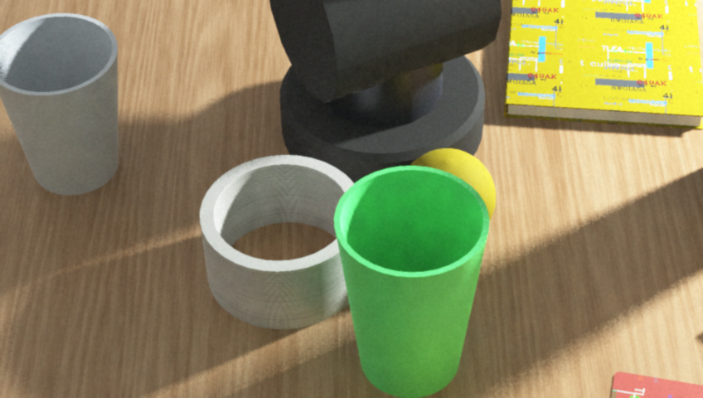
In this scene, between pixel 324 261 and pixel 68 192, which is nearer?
pixel 324 261

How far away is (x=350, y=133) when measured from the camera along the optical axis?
34.72 inches

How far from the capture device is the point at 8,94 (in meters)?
0.84

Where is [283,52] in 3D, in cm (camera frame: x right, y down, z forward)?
(-4.6, -9.9, 99.3)

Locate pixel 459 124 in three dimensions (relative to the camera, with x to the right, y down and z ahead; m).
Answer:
(0.065, -0.045, 0.886)

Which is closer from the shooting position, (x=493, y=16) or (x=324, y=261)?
(x=324, y=261)

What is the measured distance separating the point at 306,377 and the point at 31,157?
225 mm

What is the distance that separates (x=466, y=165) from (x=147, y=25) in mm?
296

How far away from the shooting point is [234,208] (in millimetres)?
851

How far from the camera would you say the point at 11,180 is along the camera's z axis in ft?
2.98

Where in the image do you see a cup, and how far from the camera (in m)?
(66, 119), 0.846 m

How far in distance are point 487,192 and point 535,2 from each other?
0.23 meters

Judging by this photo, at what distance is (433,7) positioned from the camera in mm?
823

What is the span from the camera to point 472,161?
0.84m

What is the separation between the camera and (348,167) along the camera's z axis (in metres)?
0.88

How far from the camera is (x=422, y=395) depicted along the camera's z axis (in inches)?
30.83

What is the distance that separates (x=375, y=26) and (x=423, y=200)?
0.364 feet
